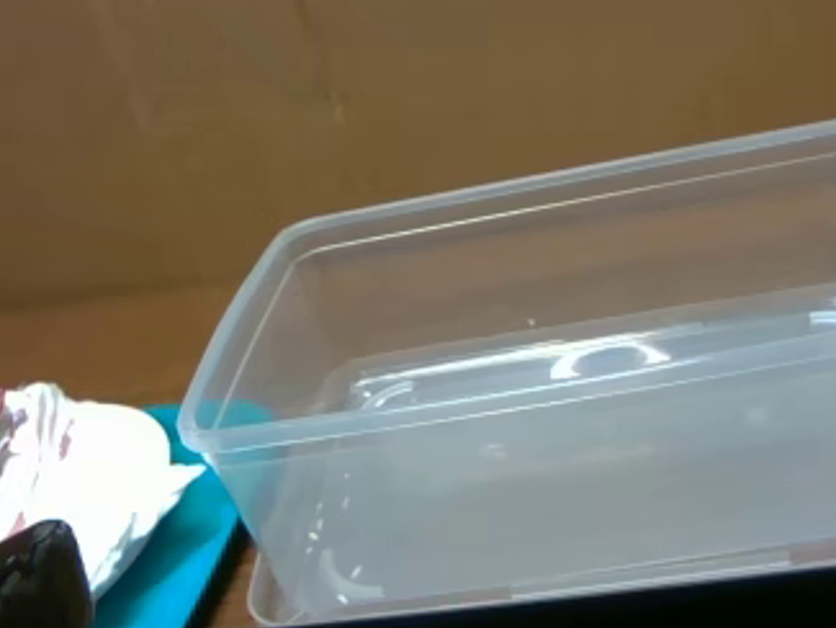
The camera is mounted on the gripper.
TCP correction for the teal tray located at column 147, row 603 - Left by 0.144 m / down by 0.209 m.
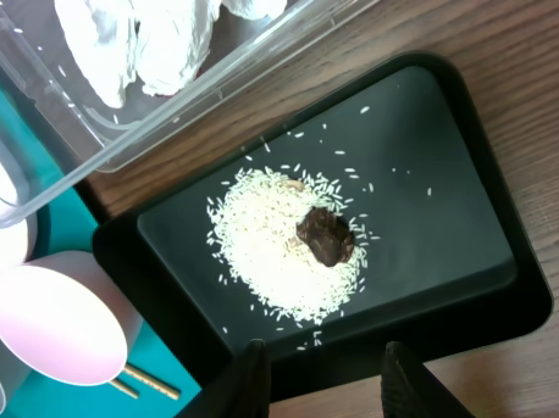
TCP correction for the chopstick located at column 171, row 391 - Left by 0.151 m / down by 0.245 m.
